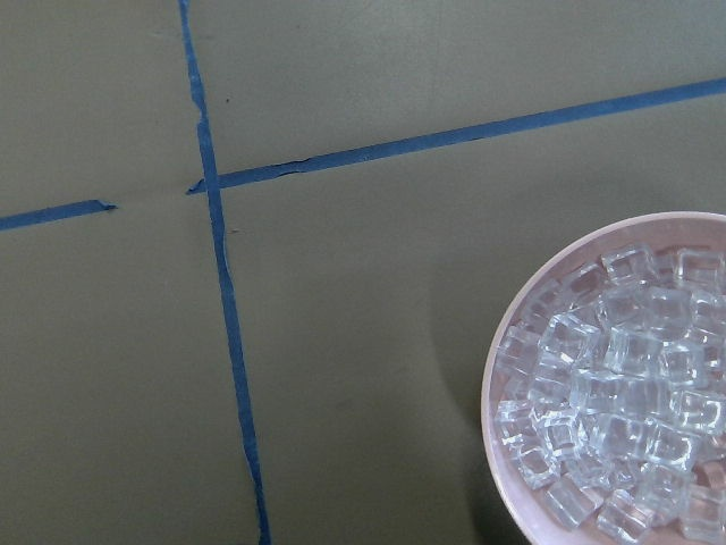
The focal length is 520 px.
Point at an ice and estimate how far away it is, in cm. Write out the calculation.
Pixel: (571, 502)
Edges: (556, 482), (589, 516)
Span in pixels = √((589 − 556)² + (516 − 482)²) = 47 px
Physical span ≈ 2.7 cm
Distance = focal length × physical span ÷ span in pixels = 520 × 2.7 ÷ 47 = 29.9 cm
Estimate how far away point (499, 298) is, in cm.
36.3
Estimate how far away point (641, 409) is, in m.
0.297
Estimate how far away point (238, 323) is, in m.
0.376
